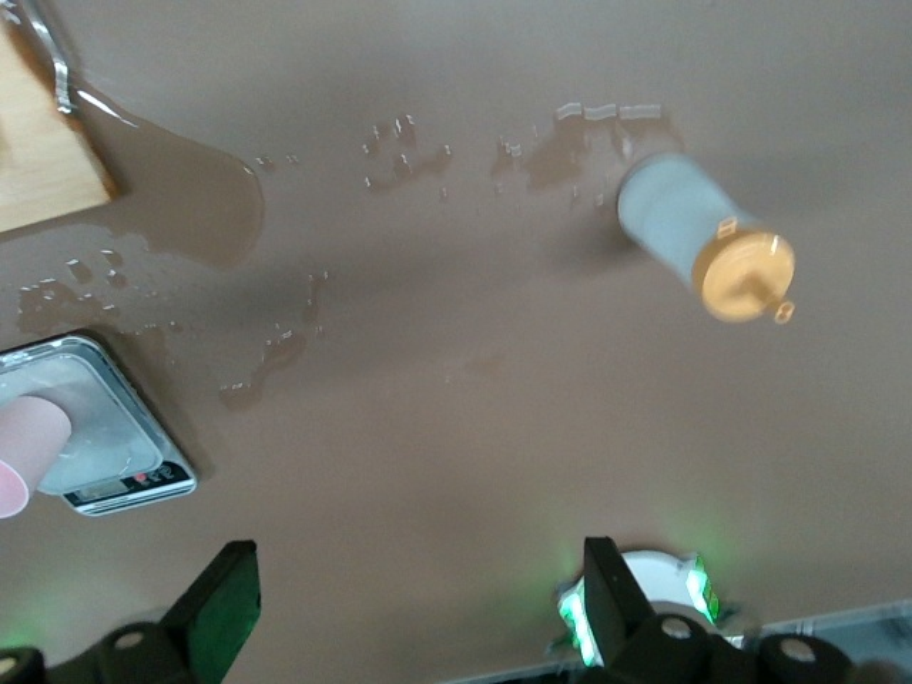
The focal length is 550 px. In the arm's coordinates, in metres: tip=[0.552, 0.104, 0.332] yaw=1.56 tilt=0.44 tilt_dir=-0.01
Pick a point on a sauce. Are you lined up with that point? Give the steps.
Sauce: at (701, 235)
Where the gripper would land: (440, 199)
Offset right in the image ≈ 0.161 m
Offset up in the image ≈ 0.016 m (as if seen from straight overhead; perspective puts the point's pixel below the landing spot)
Image right, in the arm's axes = (cos(yaw), sin(yaw)) = (cos(1.56), sin(1.56)) = (0.011, 1.000)
Image up, in the arm's axes = (-sin(yaw), cos(yaw)) = (-1.000, 0.011)
Move = offset right × image right + offset up × image up = 0.161 × (0.011, 1.000) + 0.016 × (-1.000, 0.011) = (-0.014, 0.161) m
Goal = tip + move = (0.552, 0.104) + (-0.014, 0.161) = (0.538, 0.265) m
Length of the move = √((-0.014)² + 0.161²) = 0.162 m
Lined up (within 0.02 m)? 0.162 ≥ 0.02, so no
